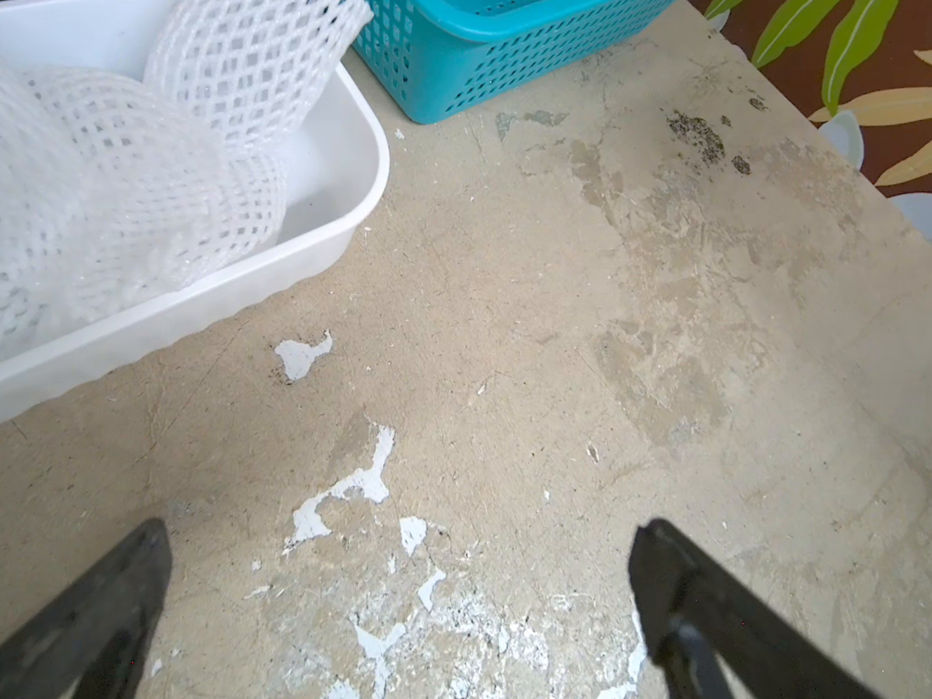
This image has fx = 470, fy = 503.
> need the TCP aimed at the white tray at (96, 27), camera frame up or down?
Up
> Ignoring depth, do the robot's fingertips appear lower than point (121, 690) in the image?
No
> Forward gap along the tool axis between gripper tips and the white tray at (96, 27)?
19.9 centimeters
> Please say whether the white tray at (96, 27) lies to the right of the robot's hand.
No
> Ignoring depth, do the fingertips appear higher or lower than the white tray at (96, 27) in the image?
Lower
